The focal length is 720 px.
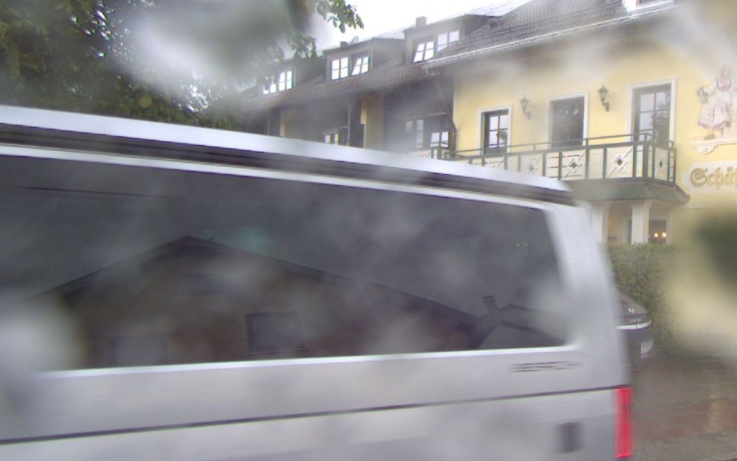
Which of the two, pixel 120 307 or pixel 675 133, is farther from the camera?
pixel 675 133

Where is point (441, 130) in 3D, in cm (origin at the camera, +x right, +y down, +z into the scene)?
(230, -296, 2245)

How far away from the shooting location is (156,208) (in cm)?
234

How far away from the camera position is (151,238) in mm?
2296

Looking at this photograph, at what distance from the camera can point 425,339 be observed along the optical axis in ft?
8.20

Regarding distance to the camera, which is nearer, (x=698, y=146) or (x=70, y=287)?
(x=70, y=287)

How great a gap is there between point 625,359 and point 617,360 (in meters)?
0.05

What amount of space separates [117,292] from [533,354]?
4.83 ft

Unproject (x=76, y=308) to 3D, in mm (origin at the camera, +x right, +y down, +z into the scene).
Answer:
(-834, 223, 2197)

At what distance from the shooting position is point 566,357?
2.74 m

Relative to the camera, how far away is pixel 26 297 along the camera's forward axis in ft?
7.00

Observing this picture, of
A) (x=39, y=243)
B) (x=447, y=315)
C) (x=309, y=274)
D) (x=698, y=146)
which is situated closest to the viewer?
(x=39, y=243)

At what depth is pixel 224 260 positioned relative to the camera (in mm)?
2296

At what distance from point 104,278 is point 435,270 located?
1.02 metres

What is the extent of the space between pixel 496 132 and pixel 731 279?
8.64m

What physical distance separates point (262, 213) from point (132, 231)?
395 mm

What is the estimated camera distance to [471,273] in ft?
8.60

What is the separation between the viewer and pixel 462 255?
2.86m

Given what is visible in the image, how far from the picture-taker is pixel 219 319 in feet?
7.39

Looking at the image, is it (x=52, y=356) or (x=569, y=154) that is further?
(x=569, y=154)

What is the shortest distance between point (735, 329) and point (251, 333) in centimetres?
1218

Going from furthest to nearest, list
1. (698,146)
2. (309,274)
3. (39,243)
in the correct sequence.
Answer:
(698,146), (309,274), (39,243)

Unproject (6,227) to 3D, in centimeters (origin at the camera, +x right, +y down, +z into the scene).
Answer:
(-99, 0, 215)
